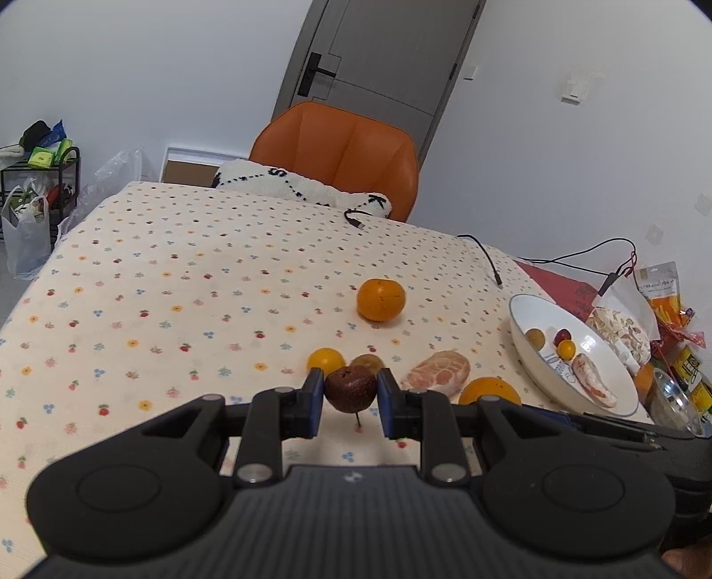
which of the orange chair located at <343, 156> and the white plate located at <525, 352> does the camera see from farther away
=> The orange chair
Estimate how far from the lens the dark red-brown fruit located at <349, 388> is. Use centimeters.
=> 14.3 cm
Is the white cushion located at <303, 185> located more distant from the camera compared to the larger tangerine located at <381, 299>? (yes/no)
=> Yes
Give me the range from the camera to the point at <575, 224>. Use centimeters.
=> 92.7 cm
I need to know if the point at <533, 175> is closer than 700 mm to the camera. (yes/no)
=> No
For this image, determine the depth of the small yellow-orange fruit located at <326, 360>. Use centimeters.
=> 20.7 cm
